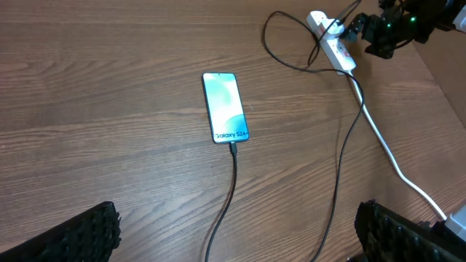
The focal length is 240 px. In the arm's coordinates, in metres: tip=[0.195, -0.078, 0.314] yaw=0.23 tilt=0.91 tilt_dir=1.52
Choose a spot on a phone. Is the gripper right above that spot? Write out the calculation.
Phone: pixel (228, 126)
Going straight down, the gripper lands at: (162, 227)
Gap right in the image ≈ 0.106 m
Gap up in the image ≈ 0.191 m
Image right, in the arm's axes = (cos(yaw), sin(yaw)) = (cos(0.23), sin(0.23)) = (0.974, 0.228)
Image up, in the arm's axes = (-sin(yaw), cos(yaw)) = (-0.228, 0.974)
Move = gap right · image right + gap up · image up = 0.106 · (0.974, 0.228) + 0.191 · (-0.228, 0.974) = (0.060, 0.210) m
Goal = tip + move = (0.195, -0.078) + (0.060, 0.210) = (0.255, 0.132) m
Length of the move = √(0.060² + 0.210²) = 0.218 m
Lined up (within 0.02 m)? 0.218 ≥ 0.02, so no
